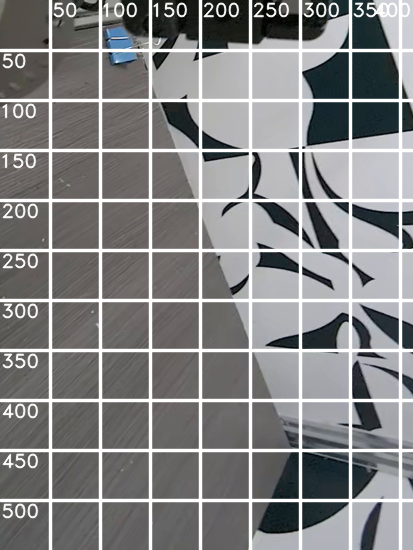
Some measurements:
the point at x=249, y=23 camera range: 15.0 centimeters
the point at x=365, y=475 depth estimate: 88.7 centimeters
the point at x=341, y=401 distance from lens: 89.5 centimeters
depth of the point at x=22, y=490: 50.0 centimeters
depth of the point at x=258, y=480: 82.2 centimeters
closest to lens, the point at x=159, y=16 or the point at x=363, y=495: the point at x=159, y=16
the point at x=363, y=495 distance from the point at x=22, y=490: 51.4 centimeters
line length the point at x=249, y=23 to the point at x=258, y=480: 75.7 centimeters
